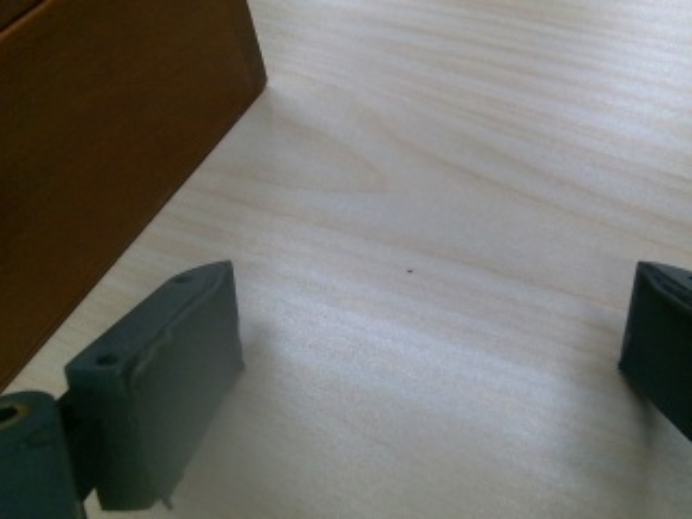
Prompt: At which pixel can you see the table, and how far away, in inches? Answer in JSON.
Response: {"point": [539, 141], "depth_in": 4.8}

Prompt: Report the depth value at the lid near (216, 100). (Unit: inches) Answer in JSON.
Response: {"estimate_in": null}

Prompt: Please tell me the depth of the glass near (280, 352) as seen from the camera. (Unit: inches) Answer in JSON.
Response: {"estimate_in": null}

